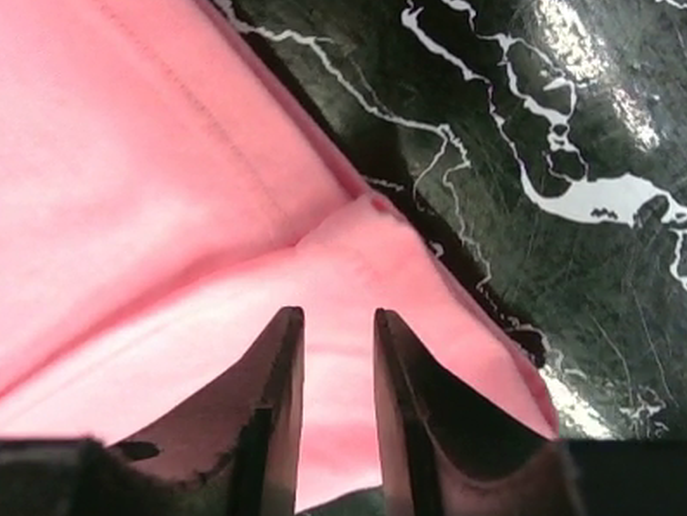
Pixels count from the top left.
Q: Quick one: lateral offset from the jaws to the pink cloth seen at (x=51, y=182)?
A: Left by 3.1 inches
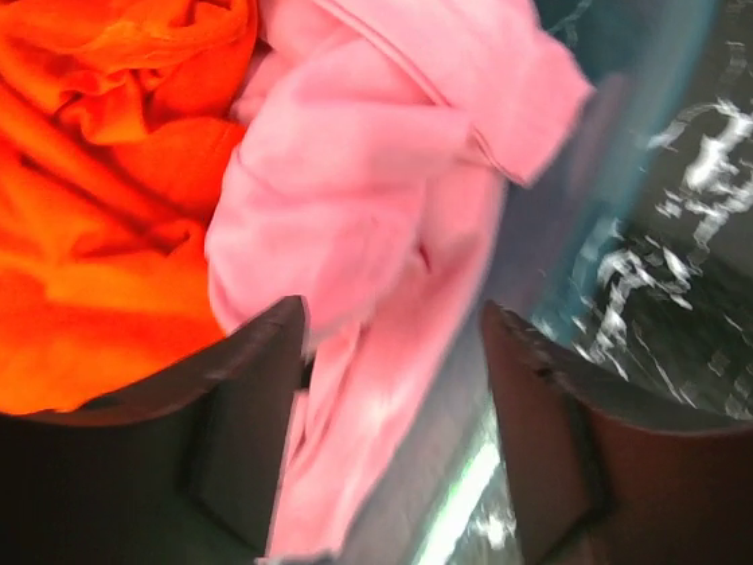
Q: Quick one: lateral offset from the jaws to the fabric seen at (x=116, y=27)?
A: Left by 3.3 inches
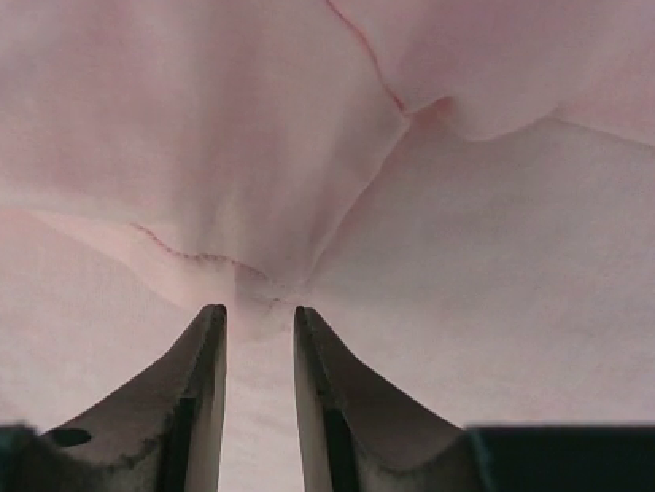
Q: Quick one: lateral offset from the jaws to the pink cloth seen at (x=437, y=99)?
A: Right by 1.5 inches
